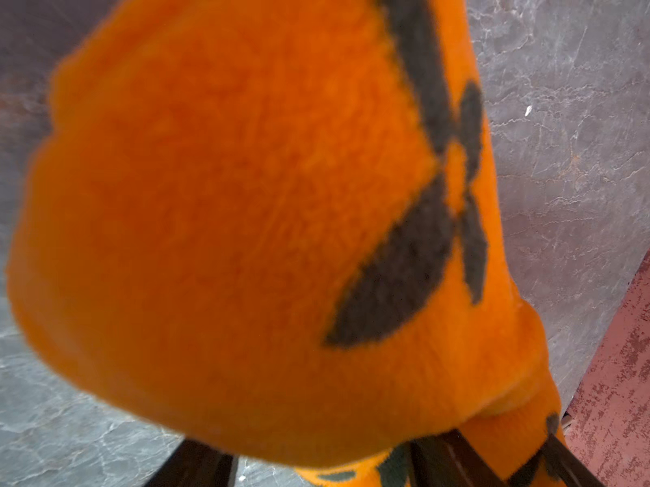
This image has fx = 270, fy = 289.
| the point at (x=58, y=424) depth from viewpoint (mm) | 115 |
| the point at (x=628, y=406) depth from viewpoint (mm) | 497 |
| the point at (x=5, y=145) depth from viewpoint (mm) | 82 |
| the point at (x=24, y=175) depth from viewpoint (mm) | 86 |
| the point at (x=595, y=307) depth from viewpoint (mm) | 408 |
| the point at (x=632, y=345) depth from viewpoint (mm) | 497 |
